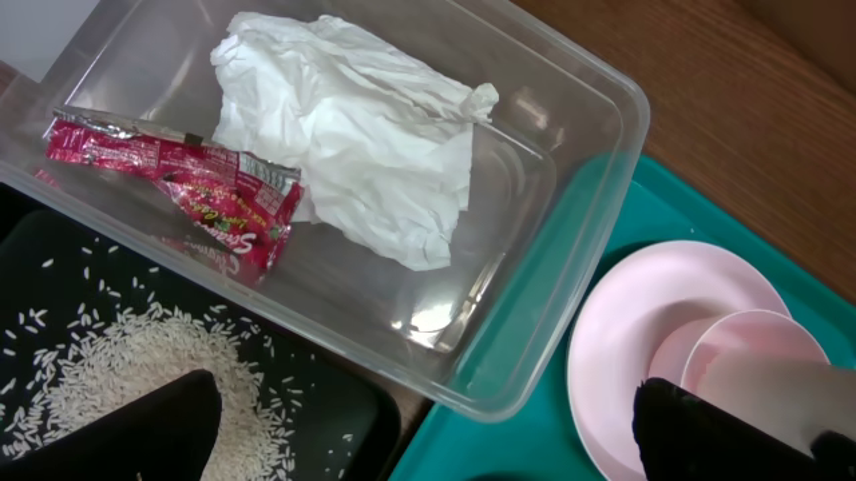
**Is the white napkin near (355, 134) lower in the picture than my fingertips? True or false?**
False.

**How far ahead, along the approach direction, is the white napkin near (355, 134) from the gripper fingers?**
Estimated 20.4 centimeters.

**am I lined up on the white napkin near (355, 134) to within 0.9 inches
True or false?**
false

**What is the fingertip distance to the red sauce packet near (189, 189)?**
22.5 centimeters.

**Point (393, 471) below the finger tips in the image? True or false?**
True.

